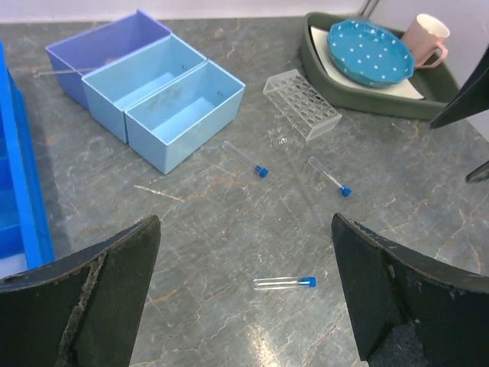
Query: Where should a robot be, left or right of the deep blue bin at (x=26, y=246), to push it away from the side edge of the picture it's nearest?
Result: Left
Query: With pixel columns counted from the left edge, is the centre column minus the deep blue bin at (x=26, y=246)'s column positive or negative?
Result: Positive
